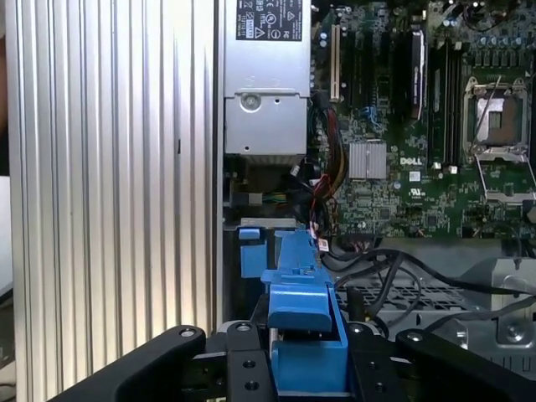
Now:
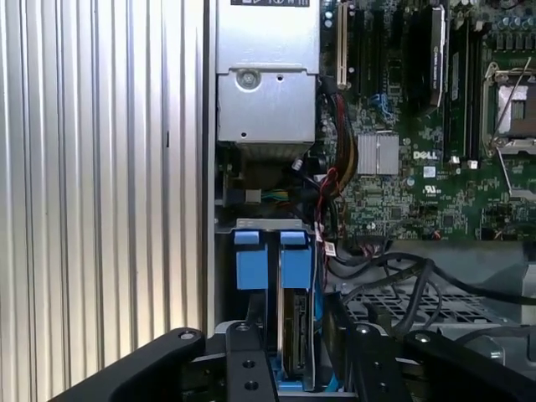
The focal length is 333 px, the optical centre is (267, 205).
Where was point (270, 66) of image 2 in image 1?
[269, 91]
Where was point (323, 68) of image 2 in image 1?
[319, 83]
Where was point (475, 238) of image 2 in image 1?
[456, 236]
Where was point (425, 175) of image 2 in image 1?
[411, 179]
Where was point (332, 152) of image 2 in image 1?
[326, 158]
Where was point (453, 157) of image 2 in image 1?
[435, 163]
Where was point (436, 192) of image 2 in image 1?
[421, 194]
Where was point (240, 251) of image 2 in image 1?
[244, 245]
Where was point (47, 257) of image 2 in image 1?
[71, 252]
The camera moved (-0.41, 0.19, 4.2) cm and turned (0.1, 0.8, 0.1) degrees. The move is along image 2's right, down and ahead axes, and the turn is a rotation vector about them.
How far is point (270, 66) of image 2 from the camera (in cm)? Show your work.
Same point in image 1: (269, 91)
Lens distortion: small
Without the rotation = (269, 91) rotated by (-0.1, -0.8, -0.1) degrees = (264, 92)
Shift in y = 92 - 66 = 26 px
Pixels from centre = 92 - 205 = -113 px
Depth = (focal length * move down - pixels from centre * move ahead) / shift = (333 * 0.19 - (-113) * 4.2) / 26 = (63.27 - (-474.6)) / 26 = 537.87 / 26 = 20.7 cm
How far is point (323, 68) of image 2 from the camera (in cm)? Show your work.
Same point in image 1: (319, 83)
Lens distortion: small
Without the rotation = (319, 83) rotated by (-0.1, -0.8, -0.1) degrees = (314, 84)
Shift in y = 84 - 68 = 16 px
Pixels from centre = 84 - 205 = -121 px
Depth = (focal length * move down - pixels from centre * move ahead) / shift = (333 * 0.19 - (-121) * 4.2) / 16 = (63.27 - (-508.2)) / 16 = 571.47 / 16 = 35.7 cm
